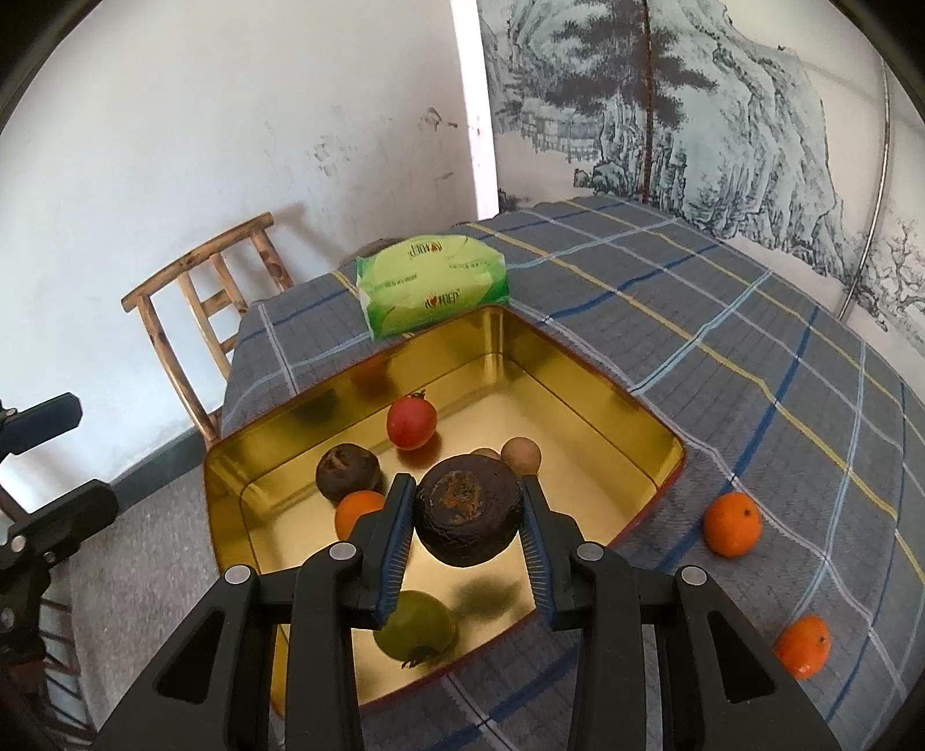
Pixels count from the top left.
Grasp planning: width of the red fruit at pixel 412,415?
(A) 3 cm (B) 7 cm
A

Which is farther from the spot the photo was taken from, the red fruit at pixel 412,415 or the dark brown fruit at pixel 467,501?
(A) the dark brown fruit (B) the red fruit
B

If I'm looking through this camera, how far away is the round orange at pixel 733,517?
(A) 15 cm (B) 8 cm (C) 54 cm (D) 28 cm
A

